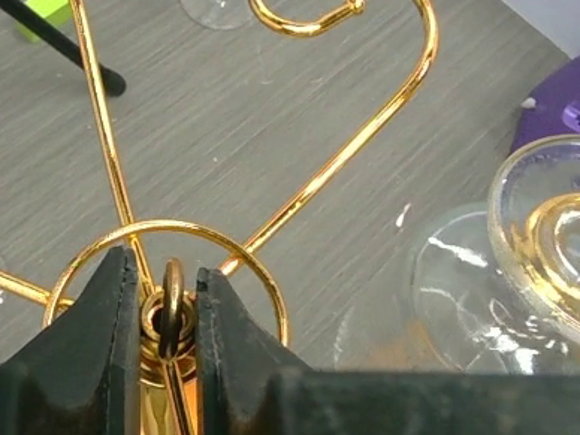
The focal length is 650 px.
How far from the camera would you say pixel (73,371) is? Use cm.

The camera is 7.9 cm from pixel (73,371).

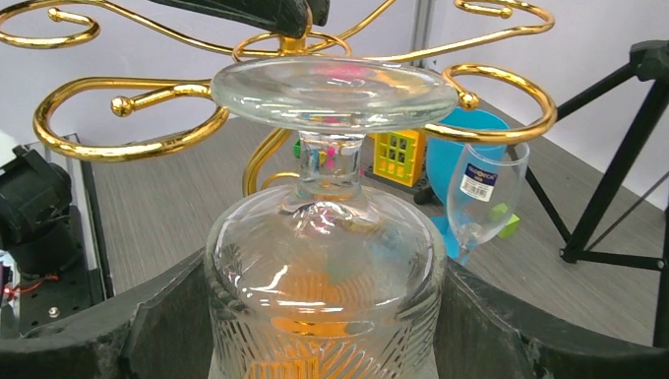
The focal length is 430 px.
How far from the camera would you say pixel (152,11) is? Use cm.

The camera is 69.5 cm from pixel (152,11).

